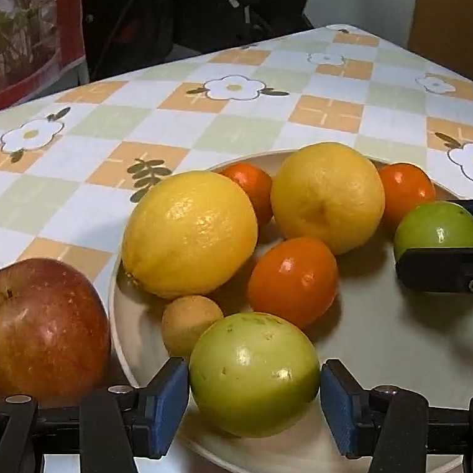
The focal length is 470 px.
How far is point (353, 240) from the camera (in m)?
0.212
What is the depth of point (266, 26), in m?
1.089
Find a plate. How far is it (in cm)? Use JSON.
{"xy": [449, 348], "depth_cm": 20.4}
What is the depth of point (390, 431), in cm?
8.3
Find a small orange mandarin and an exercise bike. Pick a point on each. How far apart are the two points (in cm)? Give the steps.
Small orange mandarin: at (293, 280), depth ≈ 19.1 cm
Exercise bike: at (135, 14), depth ≈ 116.9 cm
Difference in the image plane ≈ 79.1 cm
Depth difference = 116.9 - 19.1 = 97.8 cm
Straight-line distance = sqrt(difference in the image plane^2 + depth difference^2) = sqrt(79.1^2 + 97.8^2) = 125.8 cm
